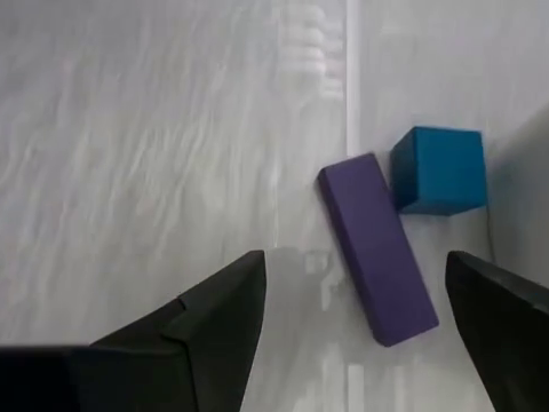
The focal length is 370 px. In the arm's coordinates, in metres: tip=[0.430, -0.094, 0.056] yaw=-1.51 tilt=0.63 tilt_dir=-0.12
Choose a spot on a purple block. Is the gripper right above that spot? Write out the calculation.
Purple block: at (378, 266)
Where the gripper would land: (324, 281)
Gap right in the picture ≈ 0.018 m
Gap up in the picture ≈ 0.005 m
Picture right, in the arm's axes = (cos(yaw), sin(yaw)) = (cos(-1.51), sin(-1.51)) = (0.061, -0.998)
Picture up, in the arm's axes = (-sin(yaw), cos(yaw)) = (0.998, 0.061)
Move = gap right × picture right + gap up × picture up = 0.018 × (0.061, -0.998) + 0.005 × (0.998, 0.061) = (0.006, -0.018) m
New position = tip + move = (0.430, -0.094) + (0.006, -0.018) = (0.436, -0.112) m
Distance to move = √(0.006² + (-0.018)²) = 0.019 m
Lined up (within 0.02 m)? 0.019 < 0.02, so yes
